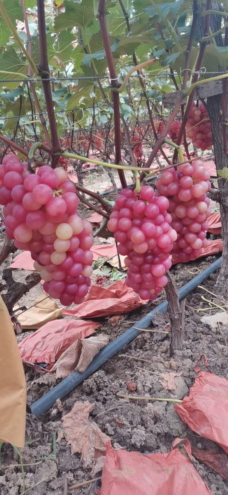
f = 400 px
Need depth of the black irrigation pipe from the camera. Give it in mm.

about 916 mm

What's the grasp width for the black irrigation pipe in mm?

about 24 mm

